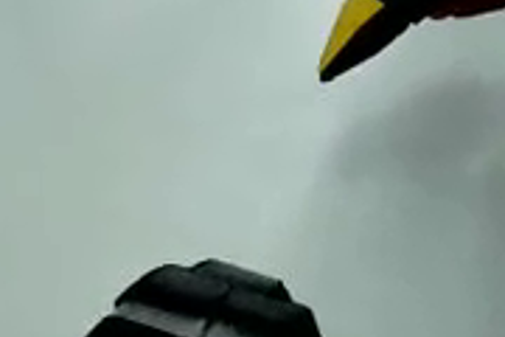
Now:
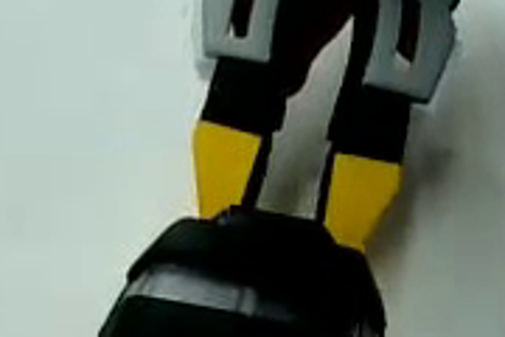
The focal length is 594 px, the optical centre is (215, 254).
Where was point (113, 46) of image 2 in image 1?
[174, 98]
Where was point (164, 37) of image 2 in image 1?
[220, 96]
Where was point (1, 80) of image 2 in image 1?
[68, 115]
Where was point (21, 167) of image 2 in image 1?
[73, 194]
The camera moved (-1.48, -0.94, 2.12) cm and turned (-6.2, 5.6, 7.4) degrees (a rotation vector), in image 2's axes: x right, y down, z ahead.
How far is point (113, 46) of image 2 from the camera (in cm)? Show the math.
Match in image 1: (174, 98)
Lens distortion: too large to triangulate
Estimated depth: about 27.7 cm
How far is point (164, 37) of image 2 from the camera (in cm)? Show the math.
Match in image 1: (220, 96)
Lens distortion: too large to triangulate
Estimated depth: about 28.2 cm
